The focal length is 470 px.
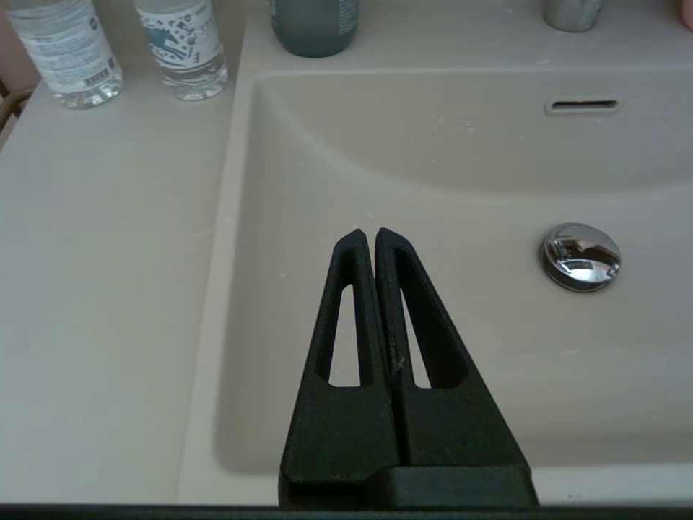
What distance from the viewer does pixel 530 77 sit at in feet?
1.347

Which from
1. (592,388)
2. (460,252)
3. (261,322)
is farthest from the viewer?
(460,252)

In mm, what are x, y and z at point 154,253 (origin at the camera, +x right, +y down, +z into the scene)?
(-150, -5, 359)

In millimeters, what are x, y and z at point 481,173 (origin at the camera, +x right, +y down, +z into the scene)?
(131, -84, 465)

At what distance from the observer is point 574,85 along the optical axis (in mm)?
416

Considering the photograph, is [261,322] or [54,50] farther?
[54,50]

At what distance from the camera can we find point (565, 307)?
41.7cm

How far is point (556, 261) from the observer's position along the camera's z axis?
1.409 ft

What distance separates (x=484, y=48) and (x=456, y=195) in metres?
0.134

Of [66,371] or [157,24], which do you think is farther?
[157,24]

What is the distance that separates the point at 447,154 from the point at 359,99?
10.2cm

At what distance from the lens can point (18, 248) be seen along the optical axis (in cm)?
35.9

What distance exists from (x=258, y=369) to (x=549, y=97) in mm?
343

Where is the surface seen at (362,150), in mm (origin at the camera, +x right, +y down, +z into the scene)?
(15, -103, 445)

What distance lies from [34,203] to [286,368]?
26.0 centimetres

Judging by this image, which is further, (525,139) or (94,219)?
(525,139)

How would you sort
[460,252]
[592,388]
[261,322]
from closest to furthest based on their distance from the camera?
[261,322] < [592,388] < [460,252]

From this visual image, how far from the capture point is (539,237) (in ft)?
1.507

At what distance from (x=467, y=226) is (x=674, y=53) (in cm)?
22.8

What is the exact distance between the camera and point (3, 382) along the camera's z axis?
0.299 meters

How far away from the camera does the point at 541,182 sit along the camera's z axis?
0.471m

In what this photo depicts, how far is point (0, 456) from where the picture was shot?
10.74 inches

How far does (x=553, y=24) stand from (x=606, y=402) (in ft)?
1.098
